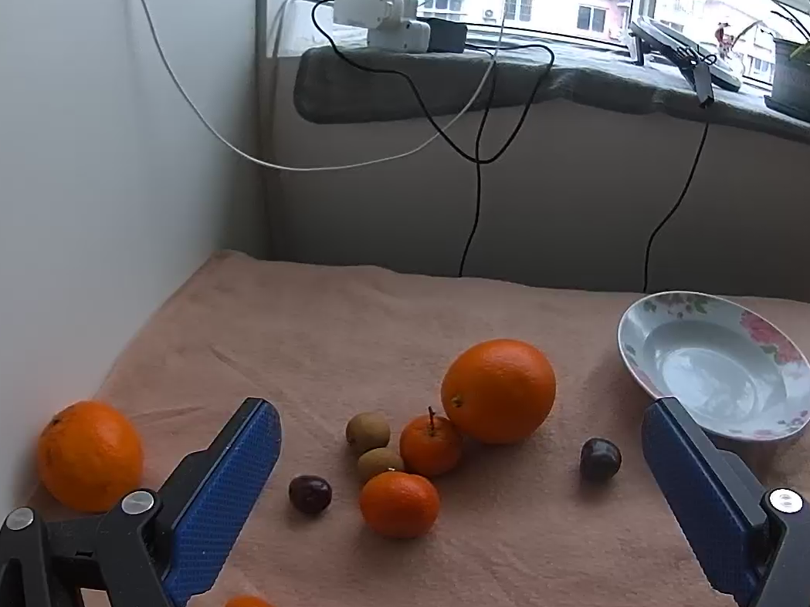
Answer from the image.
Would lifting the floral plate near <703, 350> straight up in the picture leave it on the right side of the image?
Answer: Yes.
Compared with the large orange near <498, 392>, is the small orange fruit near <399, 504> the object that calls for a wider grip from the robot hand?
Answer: No.
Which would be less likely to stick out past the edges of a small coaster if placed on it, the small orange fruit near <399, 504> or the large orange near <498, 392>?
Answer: The small orange fruit.
